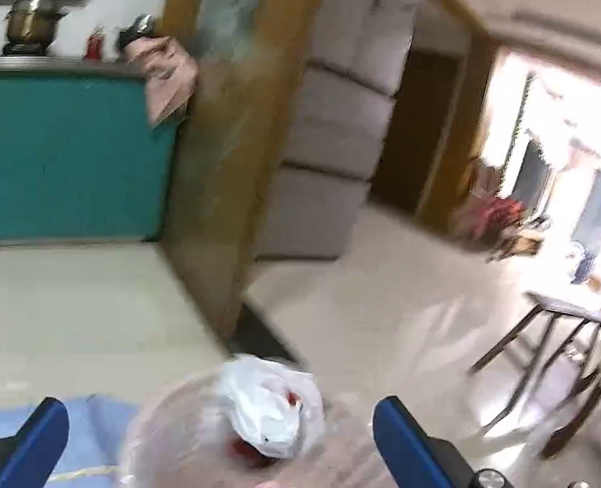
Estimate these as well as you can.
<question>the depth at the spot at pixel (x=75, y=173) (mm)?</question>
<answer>1287</answer>
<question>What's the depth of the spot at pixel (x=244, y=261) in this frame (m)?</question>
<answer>1.091</answer>
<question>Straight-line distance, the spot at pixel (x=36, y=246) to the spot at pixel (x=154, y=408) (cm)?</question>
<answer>140.8</answer>
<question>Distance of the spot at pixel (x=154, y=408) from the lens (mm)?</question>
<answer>295</answer>
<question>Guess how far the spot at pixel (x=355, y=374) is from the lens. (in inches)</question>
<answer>49.3</answer>
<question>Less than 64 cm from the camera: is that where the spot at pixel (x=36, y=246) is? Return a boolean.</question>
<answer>false</answer>
